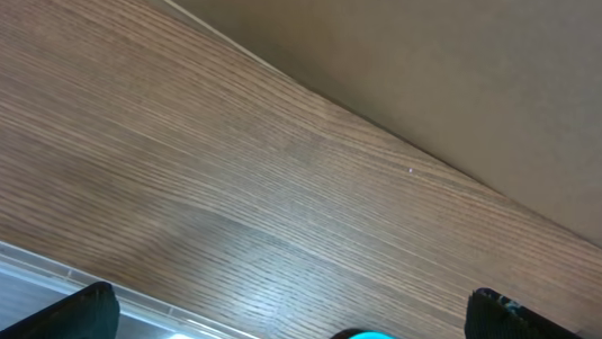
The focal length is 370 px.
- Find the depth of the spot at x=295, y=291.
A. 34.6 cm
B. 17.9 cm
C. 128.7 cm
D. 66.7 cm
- A. 34.6 cm
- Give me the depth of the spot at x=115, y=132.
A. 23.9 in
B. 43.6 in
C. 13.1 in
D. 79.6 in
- C. 13.1 in
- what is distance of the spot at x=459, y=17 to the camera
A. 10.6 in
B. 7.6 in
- A. 10.6 in
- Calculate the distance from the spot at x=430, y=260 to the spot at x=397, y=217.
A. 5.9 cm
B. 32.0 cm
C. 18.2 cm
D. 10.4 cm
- A. 5.9 cm
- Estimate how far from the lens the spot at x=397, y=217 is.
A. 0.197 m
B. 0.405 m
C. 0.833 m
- B. 0.405 m
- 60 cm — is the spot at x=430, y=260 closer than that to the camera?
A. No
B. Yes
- B. Yes
